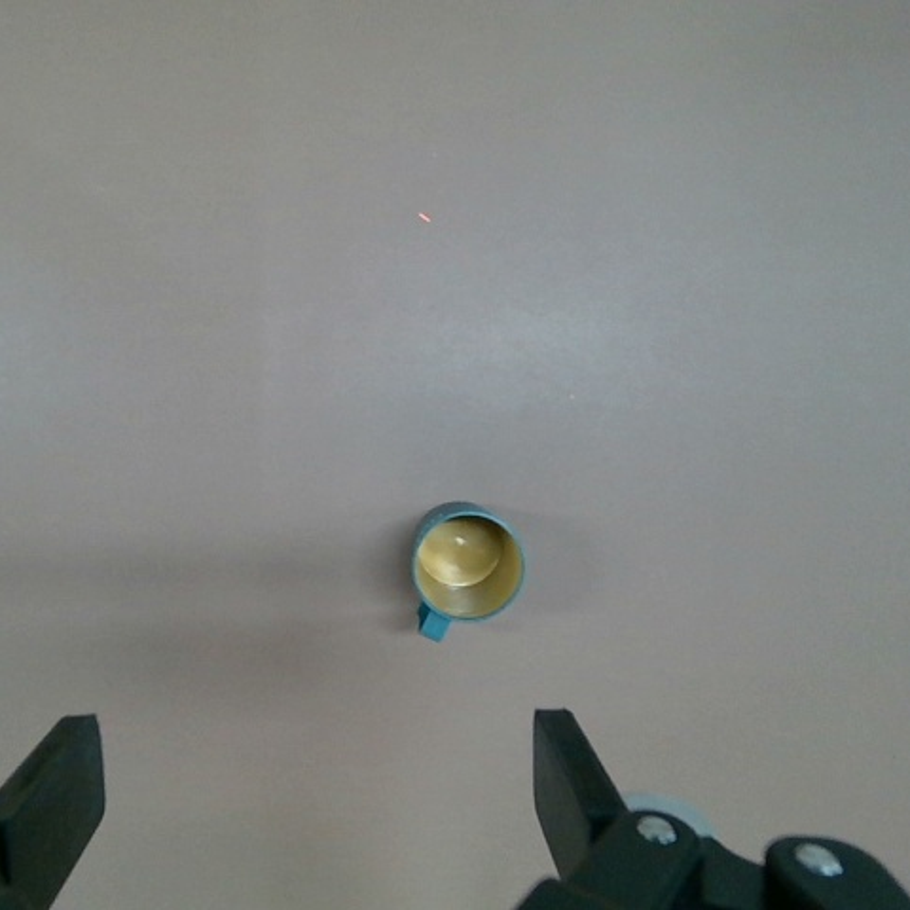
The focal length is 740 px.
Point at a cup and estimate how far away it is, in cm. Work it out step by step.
Location: (469, 564)
Edges: (412, 575), (525, 560)
Apparent span = √((525 - 412)² + (575 - 560)²) = 114 px
Physical span ≈ 9.3 cm
Depth = focal length · physical span / apparent span = 740 · 9.3 / 114 = 60.4 cm
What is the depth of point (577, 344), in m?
0.617
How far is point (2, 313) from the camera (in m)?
0.637
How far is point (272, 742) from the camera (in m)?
0.643
